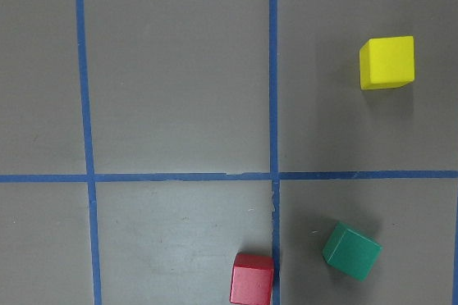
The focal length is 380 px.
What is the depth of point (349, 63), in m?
0.472
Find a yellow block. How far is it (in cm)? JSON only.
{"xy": [387, 56], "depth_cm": 42.3}
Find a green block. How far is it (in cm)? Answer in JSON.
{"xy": [350, 252], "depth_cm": 44.8}
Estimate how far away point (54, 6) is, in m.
0.467
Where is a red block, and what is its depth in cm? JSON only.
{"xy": [252, 274], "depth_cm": 45.3}
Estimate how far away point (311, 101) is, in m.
0.478
